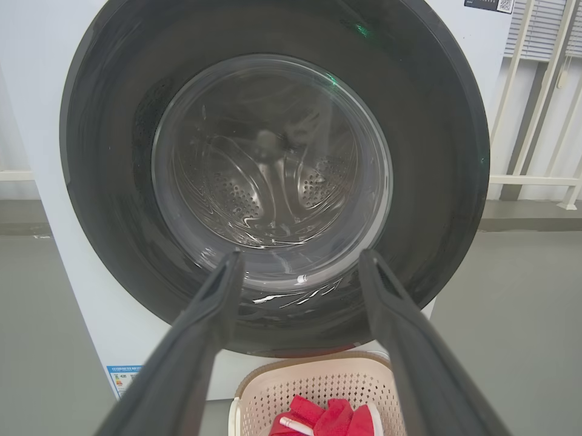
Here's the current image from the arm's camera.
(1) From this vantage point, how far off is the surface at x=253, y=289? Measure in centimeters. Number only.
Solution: 43.8
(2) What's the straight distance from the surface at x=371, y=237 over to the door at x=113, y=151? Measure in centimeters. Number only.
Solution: 33.5
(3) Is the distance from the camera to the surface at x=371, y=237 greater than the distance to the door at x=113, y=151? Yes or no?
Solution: yes
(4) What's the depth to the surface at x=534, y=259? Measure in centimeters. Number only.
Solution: 105.8
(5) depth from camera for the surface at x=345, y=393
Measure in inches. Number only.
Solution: 21.4
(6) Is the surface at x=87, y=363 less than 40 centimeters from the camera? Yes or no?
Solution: no
